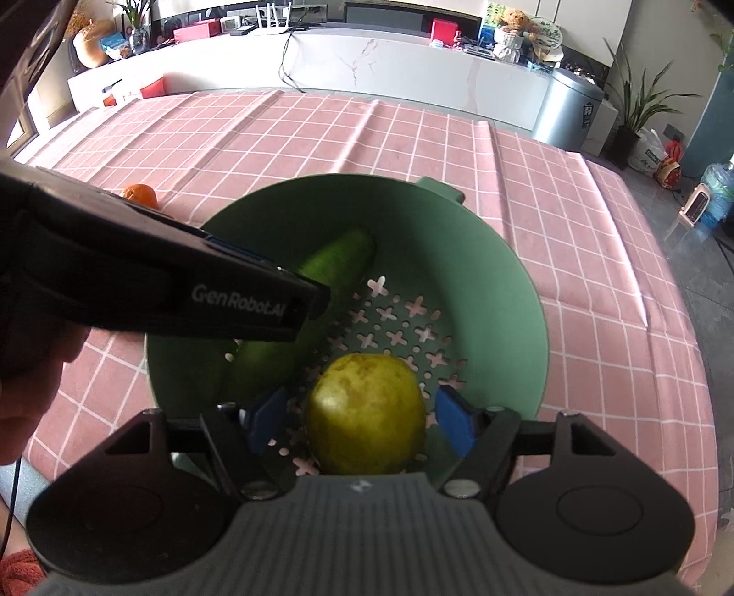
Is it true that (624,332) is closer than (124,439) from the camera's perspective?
No

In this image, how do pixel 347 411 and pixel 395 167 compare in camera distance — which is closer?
pixel 347 411

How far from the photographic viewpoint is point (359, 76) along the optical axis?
137.2 centimetres

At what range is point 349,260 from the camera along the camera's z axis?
8.20 inches

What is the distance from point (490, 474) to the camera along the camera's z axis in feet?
0.201

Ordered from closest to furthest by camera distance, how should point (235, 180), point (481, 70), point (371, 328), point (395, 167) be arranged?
point (371, 328), point (235, 180), point (395, 167), point (481, 70)

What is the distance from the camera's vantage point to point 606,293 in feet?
0.910

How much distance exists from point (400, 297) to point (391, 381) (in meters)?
0.106

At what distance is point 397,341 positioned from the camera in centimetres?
23.7

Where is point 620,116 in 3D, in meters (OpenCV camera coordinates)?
(1.383, -1.035, 1.227)

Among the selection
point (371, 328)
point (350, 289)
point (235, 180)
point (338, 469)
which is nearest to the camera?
point (338, 469)

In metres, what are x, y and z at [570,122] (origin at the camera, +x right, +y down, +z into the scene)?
(0.879, -0.785, 1.092)

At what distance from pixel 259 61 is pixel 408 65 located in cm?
74.3

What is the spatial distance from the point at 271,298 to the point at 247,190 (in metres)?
0.277

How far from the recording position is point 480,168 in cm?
37.7

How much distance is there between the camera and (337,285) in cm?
19.7

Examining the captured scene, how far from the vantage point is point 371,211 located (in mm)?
222

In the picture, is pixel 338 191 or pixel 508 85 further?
pixel 508 85

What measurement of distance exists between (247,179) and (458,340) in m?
0.269

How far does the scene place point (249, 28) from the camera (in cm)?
126.5

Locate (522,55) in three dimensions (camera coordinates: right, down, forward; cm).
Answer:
(79.1, -125.3, 121.2)

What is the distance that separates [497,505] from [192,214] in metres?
0.334

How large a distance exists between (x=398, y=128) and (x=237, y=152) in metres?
0.214
